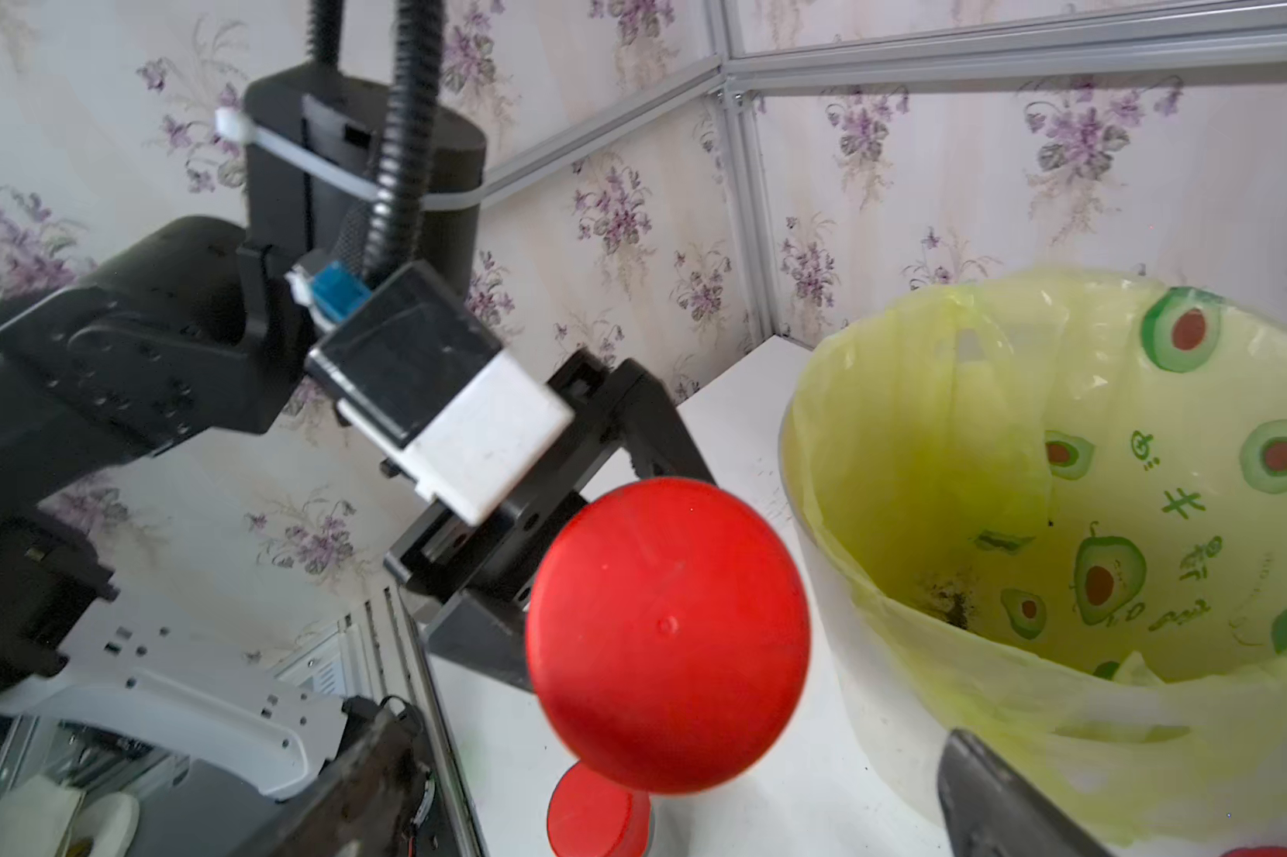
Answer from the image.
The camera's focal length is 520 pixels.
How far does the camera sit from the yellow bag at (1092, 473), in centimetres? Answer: 36.2 cm
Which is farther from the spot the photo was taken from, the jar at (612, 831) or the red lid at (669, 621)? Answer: the jar
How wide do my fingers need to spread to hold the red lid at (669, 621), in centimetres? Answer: 6.3 cm
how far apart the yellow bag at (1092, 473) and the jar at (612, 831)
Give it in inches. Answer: 15.8 in
